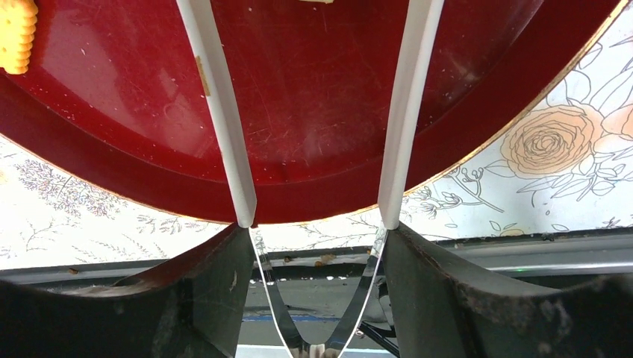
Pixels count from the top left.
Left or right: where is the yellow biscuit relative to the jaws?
The yellow biscuit? left.
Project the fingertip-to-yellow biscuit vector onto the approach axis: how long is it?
Still 6.3 centimetres.
